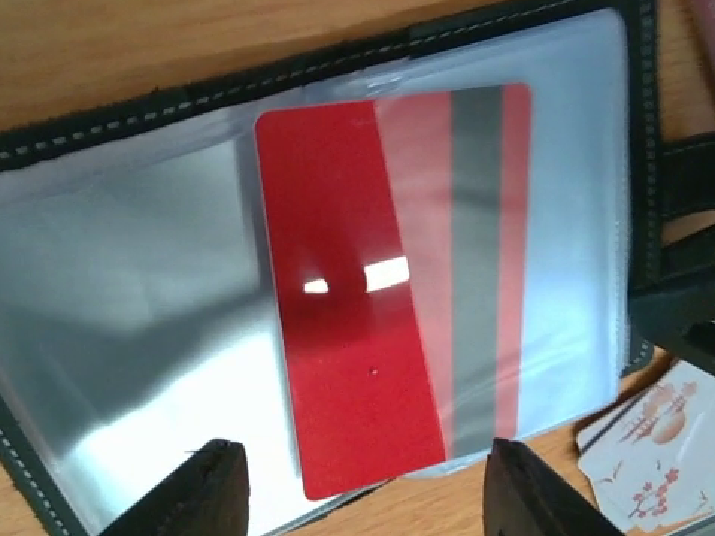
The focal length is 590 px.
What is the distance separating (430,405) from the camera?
13.1 centimetres

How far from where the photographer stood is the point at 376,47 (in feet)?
0.36

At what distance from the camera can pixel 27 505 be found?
12.5 cm

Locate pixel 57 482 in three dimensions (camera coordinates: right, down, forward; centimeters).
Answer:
(-6.3, 4.5, 12.2)

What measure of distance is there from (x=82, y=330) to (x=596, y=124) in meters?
0.11

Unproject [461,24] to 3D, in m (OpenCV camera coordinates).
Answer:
(0.020, -0.046, 0.111)

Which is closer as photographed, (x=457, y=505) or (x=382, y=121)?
(x=382, y=121)

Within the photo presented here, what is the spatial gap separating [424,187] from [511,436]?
70 mm

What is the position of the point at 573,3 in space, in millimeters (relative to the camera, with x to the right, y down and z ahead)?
(43, -53, 116)

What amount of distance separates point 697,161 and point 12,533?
178 millimetres

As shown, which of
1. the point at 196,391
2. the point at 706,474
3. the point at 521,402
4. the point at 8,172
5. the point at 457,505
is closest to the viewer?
the point at 8,172

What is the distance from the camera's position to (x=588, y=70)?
115 mm

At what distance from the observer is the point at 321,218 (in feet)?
0.35

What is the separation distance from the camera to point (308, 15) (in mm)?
106

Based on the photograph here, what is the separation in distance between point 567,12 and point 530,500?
0.09 metres

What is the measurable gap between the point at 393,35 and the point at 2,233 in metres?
0.08

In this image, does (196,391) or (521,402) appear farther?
(521,402)

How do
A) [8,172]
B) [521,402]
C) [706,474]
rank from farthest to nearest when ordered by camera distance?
[706,474] → [521,402] → [8,172]

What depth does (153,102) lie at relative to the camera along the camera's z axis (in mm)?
102

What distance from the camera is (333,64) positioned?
10.7 cm

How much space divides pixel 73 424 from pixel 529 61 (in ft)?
0.38

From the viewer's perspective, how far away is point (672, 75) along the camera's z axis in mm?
135

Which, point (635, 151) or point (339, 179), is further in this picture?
point (635, 151)
